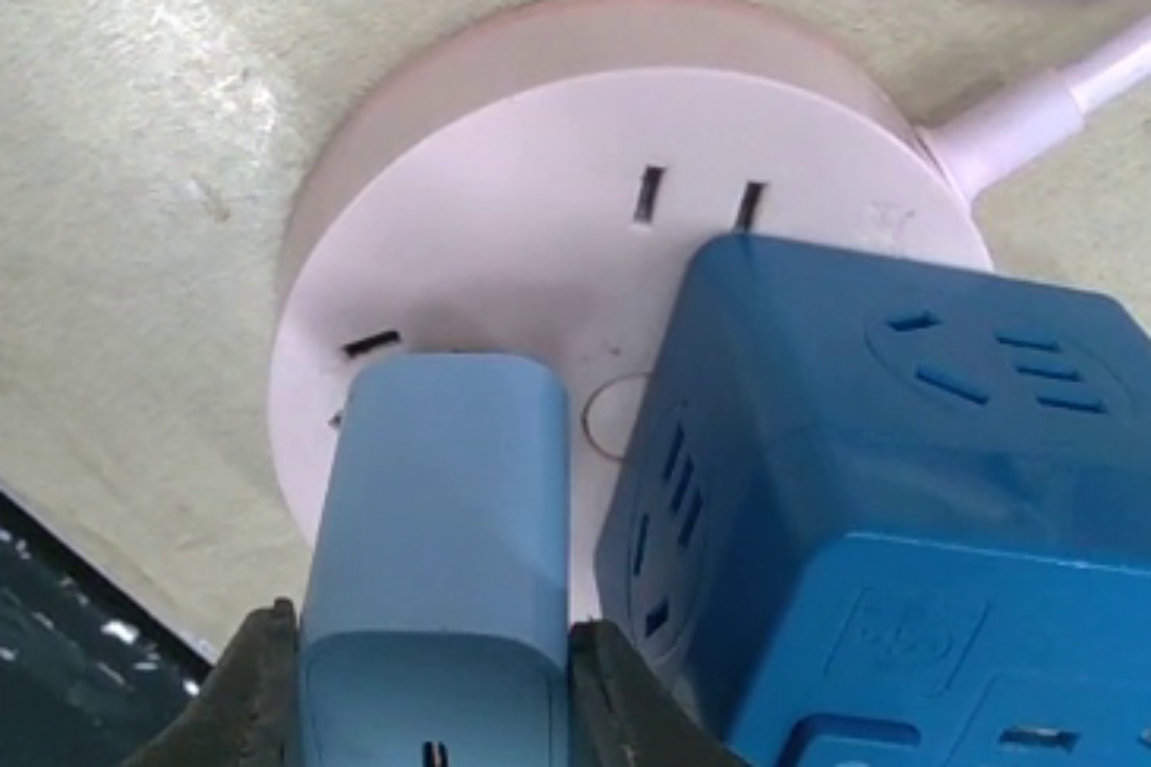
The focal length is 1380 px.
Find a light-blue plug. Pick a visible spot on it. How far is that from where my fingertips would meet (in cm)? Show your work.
Where the fingertips would meet: at (446, 650), depth ≈ 14.8 cm
Light-blue plug: at (433, 623), depth ≈ 13.0 cm
Ahead = object depth − fingertip depth = 13.0 − 14.8 = -1.8 cm
Right of the fingertips ≈ -0.1 cm
Down from the fingertips ≈ -0.6 cm
Distance = √(ahead² + right² + down²) = √((-1.8)² + (-0.1)² + (-0.6)²) = 1.9 cm
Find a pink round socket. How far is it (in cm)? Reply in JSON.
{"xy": [629, 121], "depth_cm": 16.3}
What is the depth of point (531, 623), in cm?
13.2
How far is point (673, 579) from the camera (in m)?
0.158
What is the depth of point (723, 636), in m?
0.140
